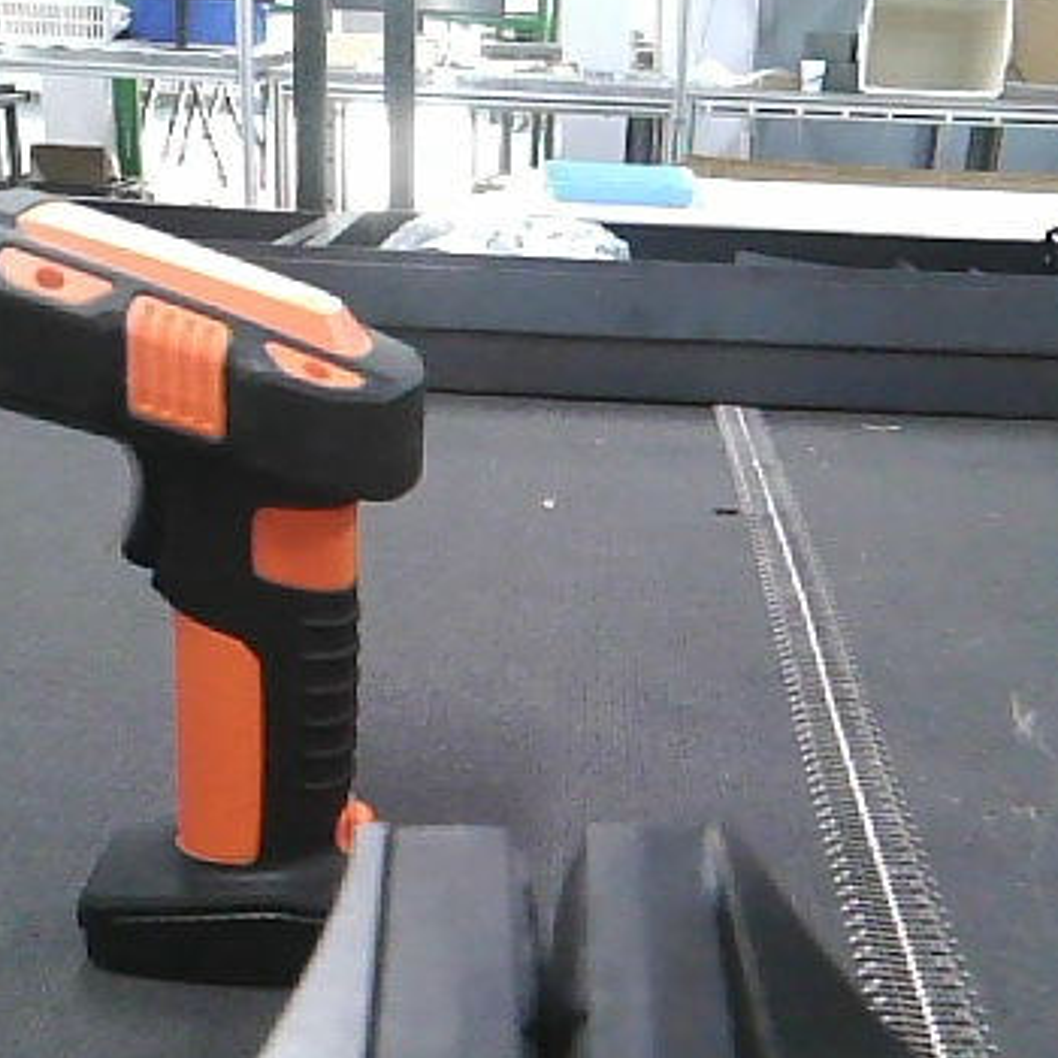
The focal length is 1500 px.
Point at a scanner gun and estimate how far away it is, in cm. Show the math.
Pixel: (231, 584)
Opposite edges: (188, 243), (188, 977)
Size in pixels = 977 - 243 = 734 px
True size ≈ 17.8 cm
Depth = focal length · true size / size in pixels = 1500 · 17.8 / 734 = 36.4 cm
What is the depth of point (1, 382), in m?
0.313
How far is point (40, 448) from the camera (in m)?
0.791
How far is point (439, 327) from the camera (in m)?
0.930
